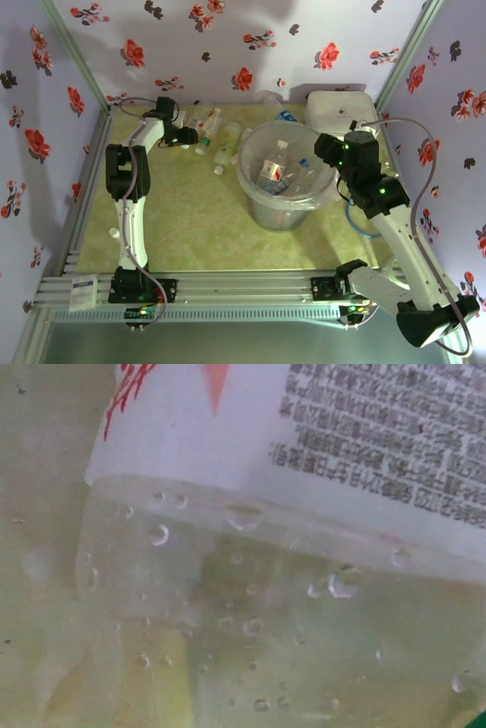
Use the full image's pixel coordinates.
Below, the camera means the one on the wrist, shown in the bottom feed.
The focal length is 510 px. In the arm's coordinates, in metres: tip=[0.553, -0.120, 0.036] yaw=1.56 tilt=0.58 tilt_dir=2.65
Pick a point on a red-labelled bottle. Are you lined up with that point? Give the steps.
Red-labelled bottle: pixel (340, 515)
Spot straight below the gripper: (242, 725)
Offset right in the picture ≈ -0.002 m
Offset up in the picture ≈ 0.035 m
Picture right, in the arm's axes = (cos(yaw), sin(yaw)) = (cos(1.56), sin(1.56)) = (0.011, 1.000)
Picture up, in the arm's axes = (-sin(yaw), cos(yaw)) = (-1.000, 0.011)
Move = offset right * picture right + offset up * picture up = -0.002 * (0.011, 1.000) + 0.035 * (-1.000, 0.011) = (-0.035, -0.002) m
Target = tip + move = (0.553, -0.120) + (-0.035, -0.002) = (0.518, -0.122) m
Length of the move = sqrt((-0.035)^2 + (-0.002)^2) = 0.035 m
Lined up (within 0.02 m)? 0.035 >= 0.02, so no
